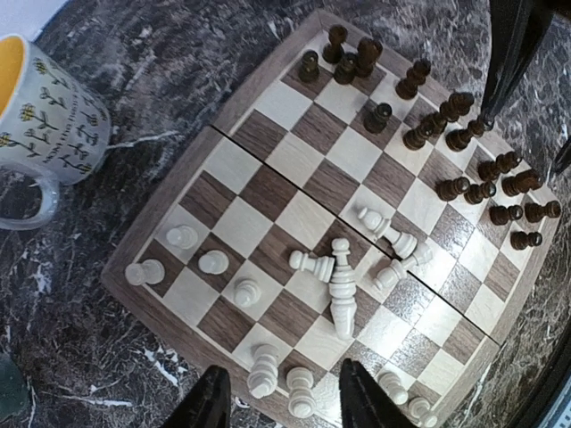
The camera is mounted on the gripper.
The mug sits 20 cm from the gripper's fingertips.
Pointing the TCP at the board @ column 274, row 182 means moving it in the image up.
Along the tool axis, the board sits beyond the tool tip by 13 cm.
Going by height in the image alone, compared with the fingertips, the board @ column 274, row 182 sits higher.
